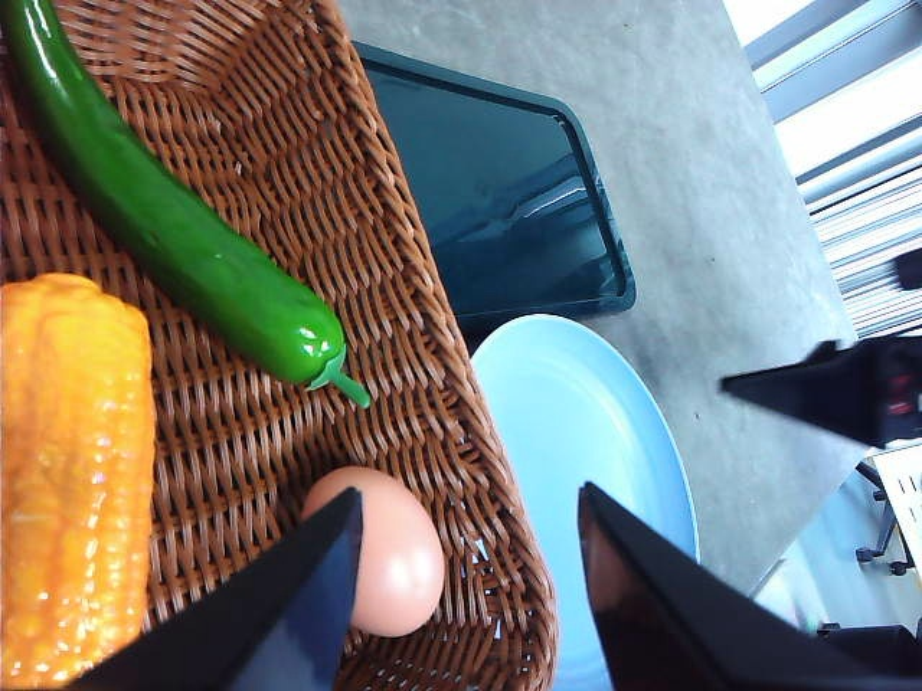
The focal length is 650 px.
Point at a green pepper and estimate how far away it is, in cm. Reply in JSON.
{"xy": [270, 317], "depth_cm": 21.9}
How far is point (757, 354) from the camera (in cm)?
62.5
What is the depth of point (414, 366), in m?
0.249
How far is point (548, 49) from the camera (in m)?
0.520
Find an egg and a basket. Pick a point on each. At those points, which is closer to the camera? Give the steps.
Egg: pixel (401, 560), depth ≈ 21.6 cm
Basket: pixel (248, 94), depth ≈ 26.7 cm
Compare the depths: 21.6 < 26.7
Closer to the camera: egg
